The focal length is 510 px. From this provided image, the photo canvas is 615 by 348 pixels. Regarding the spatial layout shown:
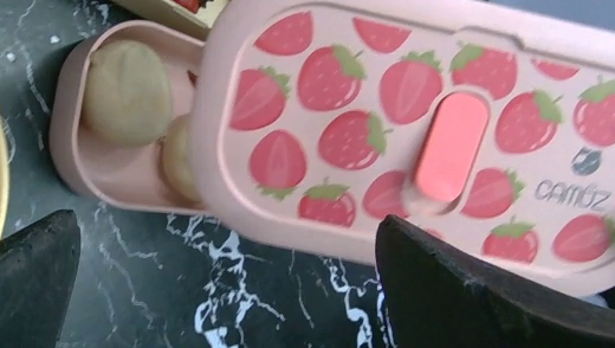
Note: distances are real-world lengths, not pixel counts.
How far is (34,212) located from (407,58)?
21.0cm

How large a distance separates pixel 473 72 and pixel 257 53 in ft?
0.246

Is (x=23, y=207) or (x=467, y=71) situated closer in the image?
(x=467, y=71)

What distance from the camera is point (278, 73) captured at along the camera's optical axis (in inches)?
6.94

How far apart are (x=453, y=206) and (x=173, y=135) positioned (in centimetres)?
17.0

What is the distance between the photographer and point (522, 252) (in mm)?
210

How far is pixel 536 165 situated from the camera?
0.652 feet

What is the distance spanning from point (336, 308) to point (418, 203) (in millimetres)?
294

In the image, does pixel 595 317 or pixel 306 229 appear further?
pixel 306 229

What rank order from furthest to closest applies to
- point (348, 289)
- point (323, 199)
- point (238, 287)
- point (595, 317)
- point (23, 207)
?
point (348, 289), point (238, 287), point (23, 207), point (323, 199), point (595, 317)

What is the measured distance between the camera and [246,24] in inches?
6.65

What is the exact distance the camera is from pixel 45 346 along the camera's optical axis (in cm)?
11.5

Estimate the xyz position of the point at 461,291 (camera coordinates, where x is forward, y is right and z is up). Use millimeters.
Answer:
(98, 27, -21)

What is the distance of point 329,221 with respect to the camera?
0.196 metres

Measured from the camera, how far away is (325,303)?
458mm

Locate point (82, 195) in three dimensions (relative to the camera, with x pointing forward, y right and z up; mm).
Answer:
(279, -129, -13)

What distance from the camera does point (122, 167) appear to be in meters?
0.296

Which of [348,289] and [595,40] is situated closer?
[595,40]

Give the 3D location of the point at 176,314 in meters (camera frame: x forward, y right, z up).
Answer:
(0.338, -0.088, -0.094)

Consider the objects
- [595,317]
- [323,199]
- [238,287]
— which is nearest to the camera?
[595,317]

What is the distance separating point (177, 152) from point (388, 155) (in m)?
0.153

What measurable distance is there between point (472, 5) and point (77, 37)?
0.211m

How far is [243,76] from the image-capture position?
0.573 ft
